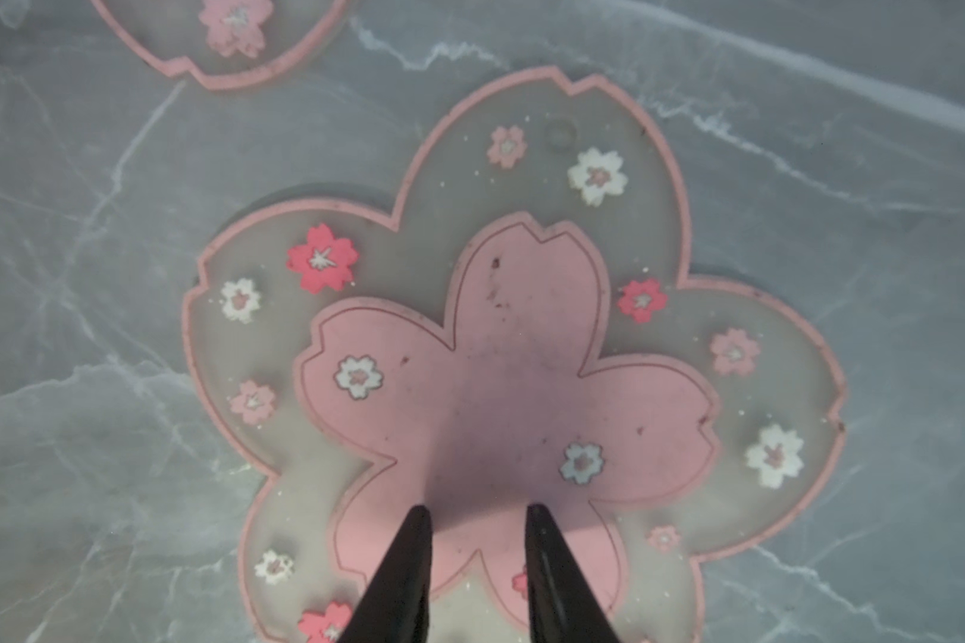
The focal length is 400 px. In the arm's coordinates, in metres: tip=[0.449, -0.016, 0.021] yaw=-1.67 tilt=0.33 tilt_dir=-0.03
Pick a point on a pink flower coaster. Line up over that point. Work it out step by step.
Pink flower coaster: pixel (476, 380)
Going straight down, the gripper lands at: (482, 506)
Gap right in the image ≈ -0.001 m
Gap up in the image ≈ 0.031 m
Image right, in the arm's axes = (cos(yaw), sin(yaw)) = (cos(-1.67), sin(-1.67)) = (-0.099, -0.995)
Image up, in the arm's axes = (-sin(yaw), cos(yaw)) = (0.995, -0.099)
Move = gap right · image right + gap up · image up = -0.001 · (-0.099, -0.995) + 0.031 · (0.995, -0.099) = (0.031, -0.002) m
New position = tip + move = (0.449, -0.016) + (0.031, -0.002) = (0.480, -0.018) m
Distance to move = √(0.031² + (-0.002)²) = 0.031 m
Lined up already (within 0.02 m)? 0.031 ≥ 0.02, so no
